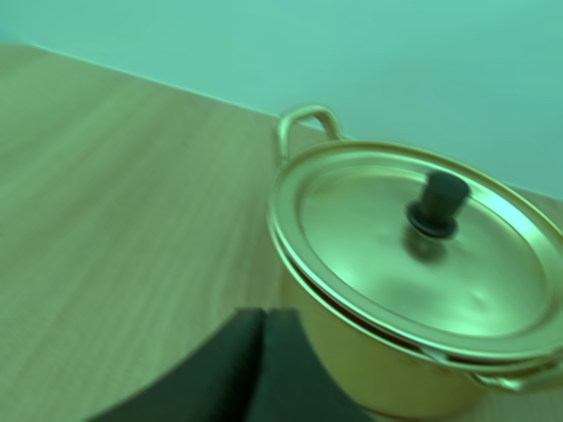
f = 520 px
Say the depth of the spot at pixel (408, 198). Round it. The spot at pixel (408, 198) lies at roughly 27 centimeters from the camera.
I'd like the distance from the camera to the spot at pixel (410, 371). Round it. From the viewpoint of this photo, the spot at pixel (410, 371) is 21 centimeters away.
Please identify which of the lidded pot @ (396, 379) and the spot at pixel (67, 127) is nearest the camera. Out of the lidded pot @ (396, 379) and the spot at pixel (67, 127), closest to the camera is the lidded pot @ (396, 379).
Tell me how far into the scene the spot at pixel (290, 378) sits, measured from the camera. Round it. The spot at pixel (290, 378) appears at a camera distance of 8 centimeters.
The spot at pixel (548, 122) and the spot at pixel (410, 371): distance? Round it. The spot at pixel (548, 122) and the spot at pixel (410, 371) sit about 33 centimeters from each other.
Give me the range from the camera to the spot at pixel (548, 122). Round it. Relative to the camera, the spot at pixel (548, 122) sits at a depth of 44 centimeters.
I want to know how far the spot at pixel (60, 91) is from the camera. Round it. Along the camera's viewing axis, the spot at pixel (60, 91) is 45 centimeters out.
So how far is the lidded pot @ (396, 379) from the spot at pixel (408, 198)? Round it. The 3D distance between the lidded pot @ (396, 379) and the spot at pixel (408, 198) comes to 10 centimeters.
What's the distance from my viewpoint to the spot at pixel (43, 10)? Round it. As far as I can tell, the spot at pixel (43, 10) is 48 centimeters from the camera.
